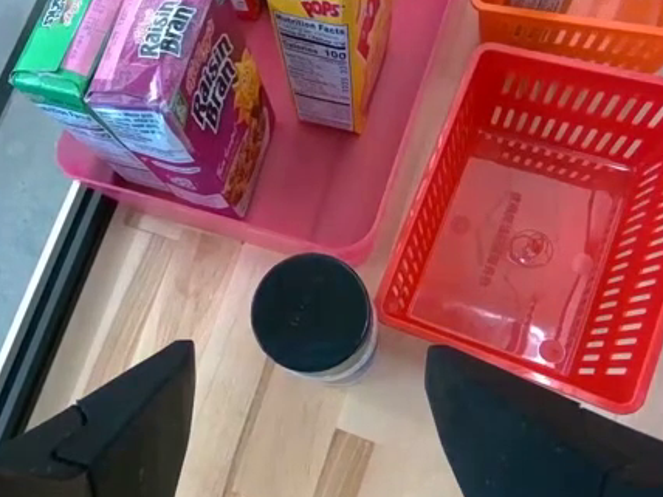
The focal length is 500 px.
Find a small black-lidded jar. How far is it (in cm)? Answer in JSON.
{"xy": [312, 316], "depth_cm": 18.2}
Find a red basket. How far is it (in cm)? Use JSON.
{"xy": [541, 256], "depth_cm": 27.2}
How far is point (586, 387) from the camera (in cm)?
23.4
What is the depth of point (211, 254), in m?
0.318
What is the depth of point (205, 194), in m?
0.277
